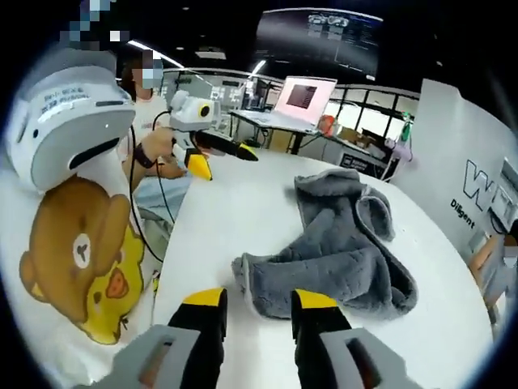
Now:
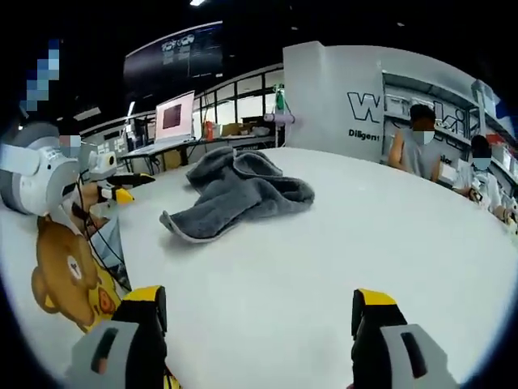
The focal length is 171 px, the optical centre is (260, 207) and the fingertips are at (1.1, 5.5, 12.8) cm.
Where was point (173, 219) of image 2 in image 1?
[251, 272]
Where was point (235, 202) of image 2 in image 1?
[340, 280]
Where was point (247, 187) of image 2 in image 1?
[362, 262]
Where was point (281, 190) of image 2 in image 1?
[391, 284]
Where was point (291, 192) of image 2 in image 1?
[398, 291]
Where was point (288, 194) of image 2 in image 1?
[394, 291]
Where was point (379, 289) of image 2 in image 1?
out of view
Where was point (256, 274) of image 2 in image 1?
out of view
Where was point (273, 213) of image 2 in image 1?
[369, 314]
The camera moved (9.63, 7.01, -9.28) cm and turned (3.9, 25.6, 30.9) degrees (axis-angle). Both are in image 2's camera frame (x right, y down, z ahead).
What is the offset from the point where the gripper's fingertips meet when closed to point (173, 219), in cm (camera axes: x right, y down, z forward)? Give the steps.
Match in image 1: (251, 272)
Lens distortion: small
Without the rotation = (251, 272) rotated by (-3.9, -25.6, -30.9) degrees = (214, 308)
Disparity in y = 308 - 219 = 89 px
Pixels from centre = 308 - 207 = 101 px
Depth = (focal length · move down - pixels from centre · move ahead) / disparity = (171 · 7.01 - 101 · (-9.28)) / 89 = (1198.71 - (-937.28)) / 89 = 2135.99 / 89 = 24.0 cm
Right of the camera ≈ -13.4 cm
Down from the camera ≈ 1.7 cm
From the fingertips = (right, down, depth) - fingertips = (-13.4, 1.7, 24.0) - (1.1, 5.5, 12.8) = (-14.5, -3.8, 11.2) cm
If I closed now, would that point be between the fingertips? no
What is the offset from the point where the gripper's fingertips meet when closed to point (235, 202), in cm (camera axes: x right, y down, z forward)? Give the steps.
Match in image 1: (340, 280)
Lens distortion: too large to triangulate
Depth by eye ≈ 30.2 cm
Right of the camera = (x - centre x) · depth / focal length = (235 - 260) · 30.2 / 171 = -4.4 cm
Down from the camera = (y - centre y) · depth / focal length = (202 - 207) · 30.2 / 171 = -0.9 cm
From the fingertips = (right, down, depth) - fingertips = (-4.4, -0.9, 30.2) - (1.1, 5.5, 12.8) = (-5.5, -6.4, 17.4) cm
If I closed now, would that point be between the fingertips? no
